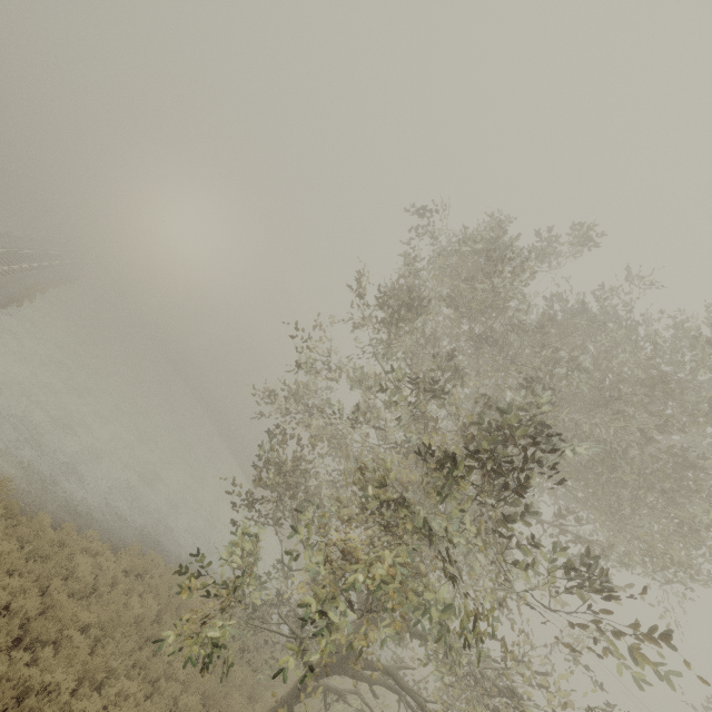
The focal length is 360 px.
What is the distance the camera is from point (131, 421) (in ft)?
86.8

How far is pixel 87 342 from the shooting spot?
34031 mm

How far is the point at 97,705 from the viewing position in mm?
7824

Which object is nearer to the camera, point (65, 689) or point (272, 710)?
point (65, 689)

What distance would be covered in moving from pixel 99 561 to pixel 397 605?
11176mm

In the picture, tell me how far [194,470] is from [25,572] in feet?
69.1

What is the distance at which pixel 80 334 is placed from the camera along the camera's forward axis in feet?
112

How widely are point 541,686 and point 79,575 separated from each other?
39.0 ft

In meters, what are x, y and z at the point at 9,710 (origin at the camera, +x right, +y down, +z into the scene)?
(-6.23, 6.37, 6.40)

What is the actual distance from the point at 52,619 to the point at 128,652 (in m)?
2.12

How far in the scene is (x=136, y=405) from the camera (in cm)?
3052

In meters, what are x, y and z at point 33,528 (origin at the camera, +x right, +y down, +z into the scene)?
(-9.30, 5.00, 10.28)

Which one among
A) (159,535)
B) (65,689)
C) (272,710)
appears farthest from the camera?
(159,535)

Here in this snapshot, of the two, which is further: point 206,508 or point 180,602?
point 206,508

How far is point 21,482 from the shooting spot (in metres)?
11.8

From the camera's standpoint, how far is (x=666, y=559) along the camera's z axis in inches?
292

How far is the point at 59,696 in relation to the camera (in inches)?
282

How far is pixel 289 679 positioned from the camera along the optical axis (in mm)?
14297

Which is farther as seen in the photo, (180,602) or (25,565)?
(180,602)

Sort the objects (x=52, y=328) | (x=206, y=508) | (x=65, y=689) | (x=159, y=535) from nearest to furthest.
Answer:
(x=65, y=689) < (x=159, y=535) < (x=206, y=508) < (x=52, y=328)

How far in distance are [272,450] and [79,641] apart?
622 centimetres
